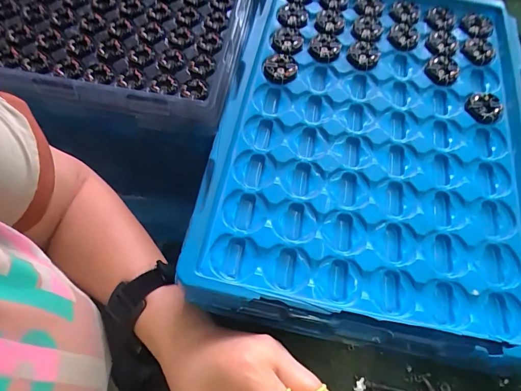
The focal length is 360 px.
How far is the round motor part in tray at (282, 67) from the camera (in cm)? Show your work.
Edges: (262, 69), (298, 69)
Physical size ≈ 3.5 cm
Size in the image = 298 - 262 = 36 px
Distance from the camera = focal length × physical size / size in the image = 360 × 3.5 / 36 = 35.0 cm
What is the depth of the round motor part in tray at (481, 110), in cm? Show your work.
Edges: (464, 108), (503, 108)
Physical size ≈ 3.7 cm
Size in the image = 503 - 464 = 39 px
Distance from the camera = focal length × physical size / size in the image = 360 × 3.7 / 39 = 34.2 cm
